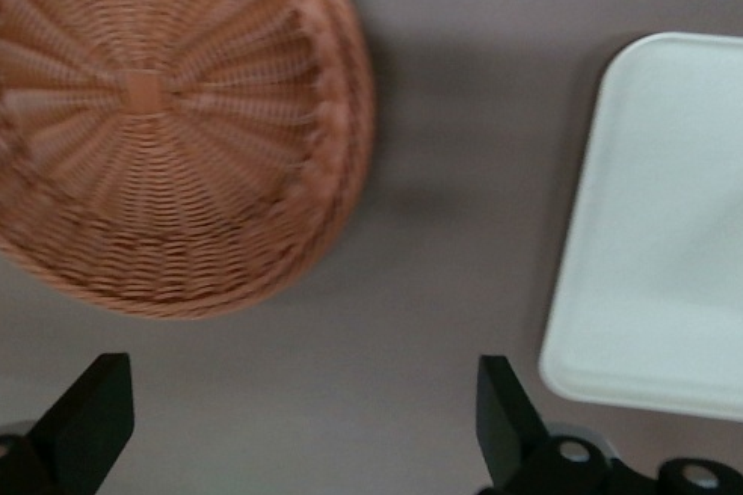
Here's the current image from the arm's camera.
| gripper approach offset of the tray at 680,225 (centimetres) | 21.8 |
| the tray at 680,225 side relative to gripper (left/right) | right |
